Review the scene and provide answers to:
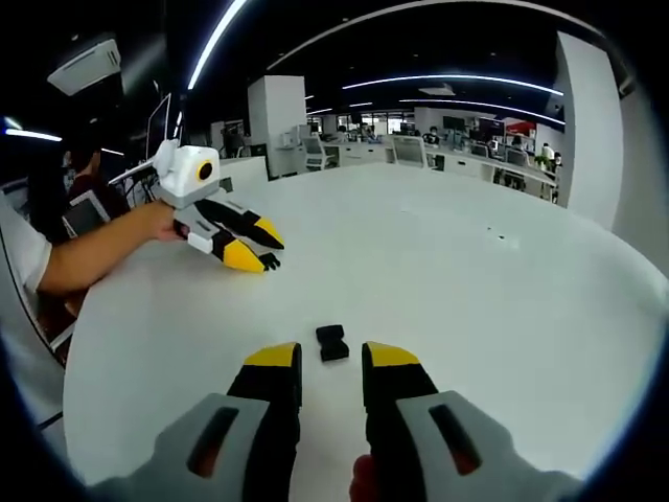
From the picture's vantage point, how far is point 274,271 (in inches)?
9.63

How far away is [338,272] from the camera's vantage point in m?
0.237

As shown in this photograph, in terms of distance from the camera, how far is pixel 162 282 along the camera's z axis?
0.225 m

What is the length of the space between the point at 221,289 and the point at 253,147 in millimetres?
4934

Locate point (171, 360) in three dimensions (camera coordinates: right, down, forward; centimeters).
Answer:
(-13.4, 9.2, 13.0)

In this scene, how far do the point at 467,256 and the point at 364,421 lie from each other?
0.236 metres

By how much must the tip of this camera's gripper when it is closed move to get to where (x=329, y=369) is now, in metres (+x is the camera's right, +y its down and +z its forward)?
(-0.014, 0.027, 0.008)

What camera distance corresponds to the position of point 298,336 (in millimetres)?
163

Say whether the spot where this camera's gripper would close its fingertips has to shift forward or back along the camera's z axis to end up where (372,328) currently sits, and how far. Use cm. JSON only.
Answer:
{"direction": "forward", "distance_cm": 3.8}

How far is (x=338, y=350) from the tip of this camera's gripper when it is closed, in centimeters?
2.2

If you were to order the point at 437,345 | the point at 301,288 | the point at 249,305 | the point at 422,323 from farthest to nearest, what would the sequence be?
1. the point at 301,288
2. the point at 249,305
3. the point at 422,323
4. the point at 437,345

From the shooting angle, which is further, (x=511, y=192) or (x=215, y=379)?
(x=511, y=192)

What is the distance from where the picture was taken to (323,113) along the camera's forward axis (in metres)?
5.034

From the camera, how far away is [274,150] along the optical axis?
407.0 cm

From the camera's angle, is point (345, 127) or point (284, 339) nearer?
point (284, 339)

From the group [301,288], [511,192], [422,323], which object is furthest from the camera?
[511,192]

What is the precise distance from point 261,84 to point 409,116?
3.445 meters

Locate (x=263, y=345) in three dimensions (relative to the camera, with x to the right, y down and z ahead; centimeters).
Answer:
(-5.4, 7.4, 15.4)

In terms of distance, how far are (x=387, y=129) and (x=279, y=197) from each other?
5.229m

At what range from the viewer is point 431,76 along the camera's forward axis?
315.6 centimetres

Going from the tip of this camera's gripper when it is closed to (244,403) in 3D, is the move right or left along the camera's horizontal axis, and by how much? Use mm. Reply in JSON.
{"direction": "left", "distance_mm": 40}

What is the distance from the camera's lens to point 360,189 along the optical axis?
1.814ft

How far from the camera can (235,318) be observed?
0.588ft

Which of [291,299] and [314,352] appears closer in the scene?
[314,352]

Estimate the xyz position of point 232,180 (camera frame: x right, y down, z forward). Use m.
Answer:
(-0.926, -0.636, 1.820)

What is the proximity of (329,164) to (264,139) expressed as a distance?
1.875 meters

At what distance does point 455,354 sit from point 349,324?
0.088m
